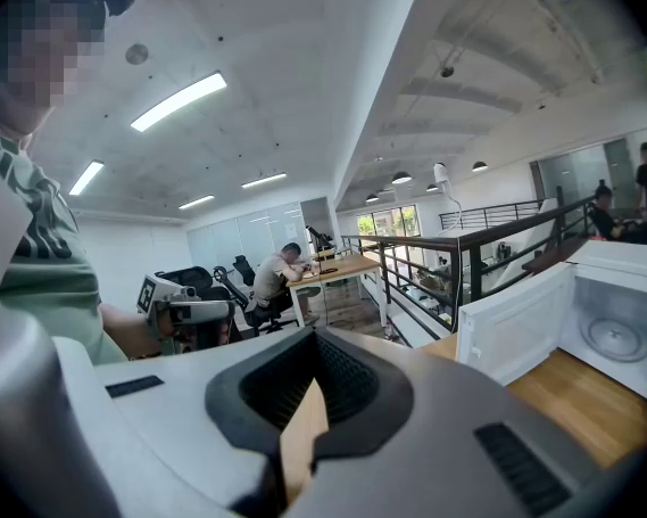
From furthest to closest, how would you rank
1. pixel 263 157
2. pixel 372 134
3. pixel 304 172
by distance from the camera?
pixel 304 172 > pixel 263 157 > pixel 372 134

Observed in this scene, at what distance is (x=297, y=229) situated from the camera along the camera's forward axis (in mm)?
5293

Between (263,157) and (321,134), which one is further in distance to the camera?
(263,157)

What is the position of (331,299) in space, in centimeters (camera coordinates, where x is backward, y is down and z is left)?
(-300.3, 72.6, -14.2)

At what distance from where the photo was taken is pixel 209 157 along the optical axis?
135.45 inches

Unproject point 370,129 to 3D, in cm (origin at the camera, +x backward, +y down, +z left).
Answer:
(-146.1, -132.5, -49.3)

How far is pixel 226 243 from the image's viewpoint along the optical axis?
5244 mm

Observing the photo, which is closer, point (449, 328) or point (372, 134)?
point (449, 328)

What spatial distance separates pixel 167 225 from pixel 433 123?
8.82 m

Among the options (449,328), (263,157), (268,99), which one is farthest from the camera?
(263,157)

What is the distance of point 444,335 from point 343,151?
9.159 feet

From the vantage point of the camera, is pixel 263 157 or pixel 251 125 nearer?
pixel 251 125

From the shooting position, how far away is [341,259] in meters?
2.43

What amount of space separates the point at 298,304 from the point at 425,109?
4.83 meters

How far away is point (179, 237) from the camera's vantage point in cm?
502.3

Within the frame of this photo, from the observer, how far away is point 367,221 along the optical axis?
634.0 centimetres

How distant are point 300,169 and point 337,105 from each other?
3.04 meters

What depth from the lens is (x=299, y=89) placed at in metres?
2.14

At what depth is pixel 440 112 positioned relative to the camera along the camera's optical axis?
9.361 ft

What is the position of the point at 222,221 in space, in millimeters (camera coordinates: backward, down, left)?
(-5188, -1239, 3431)

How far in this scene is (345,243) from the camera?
544.4 cm

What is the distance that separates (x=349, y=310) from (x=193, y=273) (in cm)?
207.6

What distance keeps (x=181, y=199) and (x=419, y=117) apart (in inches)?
300.41
